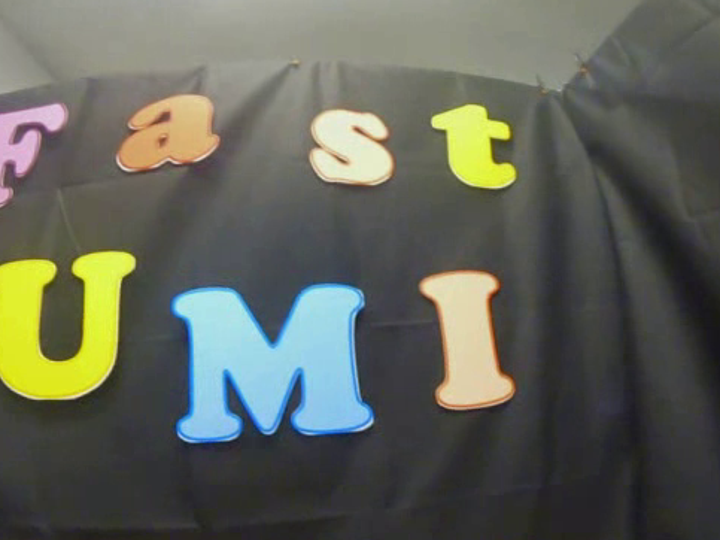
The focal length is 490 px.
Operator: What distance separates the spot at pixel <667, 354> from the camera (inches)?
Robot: Roughly 30.5 inches
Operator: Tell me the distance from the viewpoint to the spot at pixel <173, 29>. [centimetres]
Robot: Roughly 134.3 centimetres
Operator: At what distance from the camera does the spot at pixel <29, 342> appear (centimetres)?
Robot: Roughly 74.8 centimetres
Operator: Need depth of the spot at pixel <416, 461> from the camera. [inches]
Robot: Roughly 31.3 inches
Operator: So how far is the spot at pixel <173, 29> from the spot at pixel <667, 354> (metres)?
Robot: Roughly 1.709 metres
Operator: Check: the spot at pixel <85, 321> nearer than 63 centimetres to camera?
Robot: No
